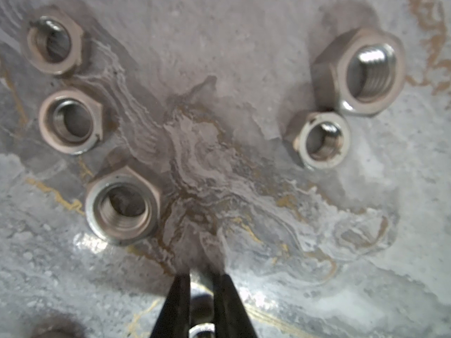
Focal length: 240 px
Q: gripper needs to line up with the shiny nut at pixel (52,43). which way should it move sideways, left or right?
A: left
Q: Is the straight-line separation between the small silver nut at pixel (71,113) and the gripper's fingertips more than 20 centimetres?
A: no
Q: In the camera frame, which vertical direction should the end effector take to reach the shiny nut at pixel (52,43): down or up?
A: up
